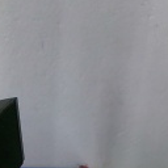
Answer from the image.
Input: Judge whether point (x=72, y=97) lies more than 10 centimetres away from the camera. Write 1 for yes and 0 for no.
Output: 1
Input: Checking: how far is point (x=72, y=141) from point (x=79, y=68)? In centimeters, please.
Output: about 6.9 centimetres
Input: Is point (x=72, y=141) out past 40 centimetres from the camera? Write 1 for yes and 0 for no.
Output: 0
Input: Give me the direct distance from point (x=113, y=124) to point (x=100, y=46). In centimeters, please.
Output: about 7.1 centimetres
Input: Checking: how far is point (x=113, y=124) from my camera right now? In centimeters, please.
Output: about 25.8 centimetres
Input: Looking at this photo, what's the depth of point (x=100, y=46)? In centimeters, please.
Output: about 24.0 centimetres
